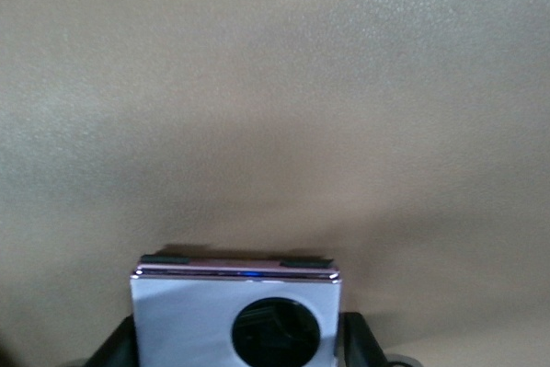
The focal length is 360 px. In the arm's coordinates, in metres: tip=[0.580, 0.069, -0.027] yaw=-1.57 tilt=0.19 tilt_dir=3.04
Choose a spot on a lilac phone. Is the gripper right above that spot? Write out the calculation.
Lilac phone: pixel (193, 333)
Where the gripper would land: (246, 323)
Error right in the picture ≈ -0.015 m
Error up in the picture ≈ 0.020 m (measured in the arm's xy plane; from this camera angle, the point appears below the landing spot)
Picture right, in the arm's axes = (cos(yaw), sin(yaw)) = (cos(-1.57), sin(-1.57)) = (0.001, -1.000)
Picture up, in the arm's axes = (-sin(yaw), cos(yaw)) = (1.000, 0.001)
Move = error right · picture right + error up · picture up = -0.015 · (0.001, -1.000) + 0.020 · (1.000, 0.001) = (0.020, 0.015) m
Target = tip + move = (0.580, 0.069) + (0.020, 0.015) = (0.600, 0.084) m
Length of the move = √(0.020² + 0.015²) = 0.025 m
Lined up (within 0.02 m)? 0.025 ≥ 0.02, so no
